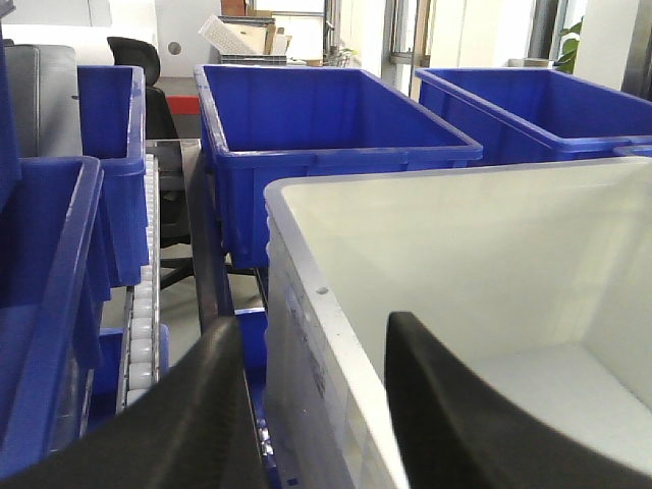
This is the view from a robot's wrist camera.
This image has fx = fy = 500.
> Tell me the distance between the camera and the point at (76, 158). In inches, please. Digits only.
20.8
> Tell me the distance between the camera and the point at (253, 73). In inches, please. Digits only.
41.2
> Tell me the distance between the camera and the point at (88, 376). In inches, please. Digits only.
17.1
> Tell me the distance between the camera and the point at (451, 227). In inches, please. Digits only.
18.3
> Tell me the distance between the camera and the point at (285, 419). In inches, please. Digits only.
16.8
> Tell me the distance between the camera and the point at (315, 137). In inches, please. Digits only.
43.4
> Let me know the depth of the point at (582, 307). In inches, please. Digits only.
21.8
